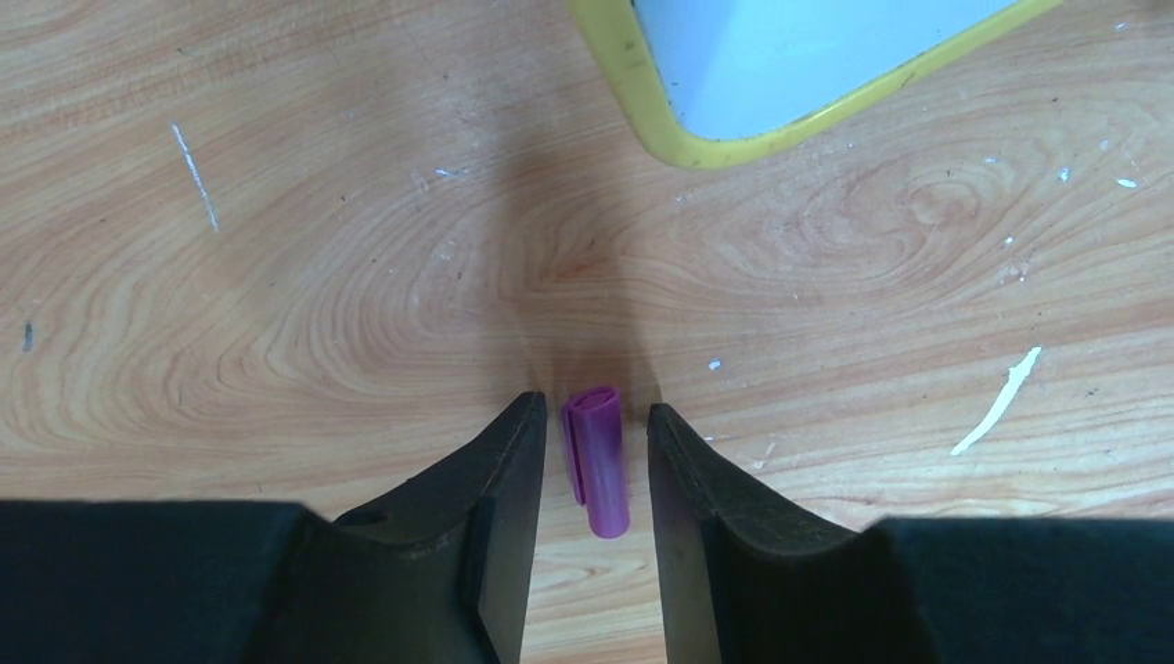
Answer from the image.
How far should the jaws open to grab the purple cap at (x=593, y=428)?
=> Looks like 1.5 centimeters.
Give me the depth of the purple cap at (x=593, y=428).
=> Somewhere near 14.2 centimeters.
